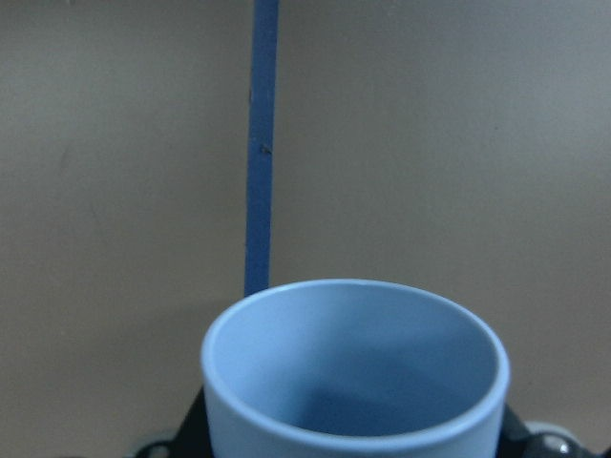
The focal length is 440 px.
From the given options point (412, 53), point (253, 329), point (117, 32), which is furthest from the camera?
point (412, 53)

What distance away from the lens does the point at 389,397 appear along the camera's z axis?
146mm

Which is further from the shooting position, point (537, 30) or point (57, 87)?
point (537, 30)

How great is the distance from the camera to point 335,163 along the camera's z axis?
0.190 m

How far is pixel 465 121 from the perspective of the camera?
202 millimetres

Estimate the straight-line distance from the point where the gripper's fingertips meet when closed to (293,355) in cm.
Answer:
2.7

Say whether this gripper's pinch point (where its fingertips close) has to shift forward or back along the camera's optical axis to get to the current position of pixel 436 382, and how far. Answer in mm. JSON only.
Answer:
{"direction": "back", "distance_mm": 18}

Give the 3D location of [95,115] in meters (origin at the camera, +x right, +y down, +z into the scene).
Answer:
(-0.081, -0.044, 0.170)

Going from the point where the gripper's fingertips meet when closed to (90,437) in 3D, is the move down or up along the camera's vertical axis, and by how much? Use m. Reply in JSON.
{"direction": "down", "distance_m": 0.024}

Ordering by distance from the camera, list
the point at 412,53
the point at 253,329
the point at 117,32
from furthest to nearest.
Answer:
the point at 412,53
the point at 117,32
the point at 253,329

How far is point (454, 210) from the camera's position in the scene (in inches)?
7.98

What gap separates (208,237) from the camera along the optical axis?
180 mm

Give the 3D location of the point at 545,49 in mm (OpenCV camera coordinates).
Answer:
(113, -86, 210)

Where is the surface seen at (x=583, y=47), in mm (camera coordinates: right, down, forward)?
(135, -89, 214)

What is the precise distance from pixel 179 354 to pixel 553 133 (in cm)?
19.8

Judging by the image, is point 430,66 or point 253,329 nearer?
point 253,329

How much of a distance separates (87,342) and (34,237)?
4.5cm

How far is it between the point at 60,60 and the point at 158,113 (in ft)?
0.130

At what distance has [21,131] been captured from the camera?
0.164 metres

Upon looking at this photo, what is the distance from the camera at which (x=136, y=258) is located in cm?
17.5

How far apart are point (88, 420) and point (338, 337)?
0.106m

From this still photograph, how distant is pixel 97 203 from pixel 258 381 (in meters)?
0.093

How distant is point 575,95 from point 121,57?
20.6 cm

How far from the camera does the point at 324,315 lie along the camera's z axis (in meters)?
0.155

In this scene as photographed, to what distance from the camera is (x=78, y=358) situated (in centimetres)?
17.1

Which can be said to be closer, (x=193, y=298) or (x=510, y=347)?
(x=193, y=298)

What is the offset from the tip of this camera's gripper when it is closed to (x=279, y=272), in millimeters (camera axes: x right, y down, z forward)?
(-24, -40, 26)
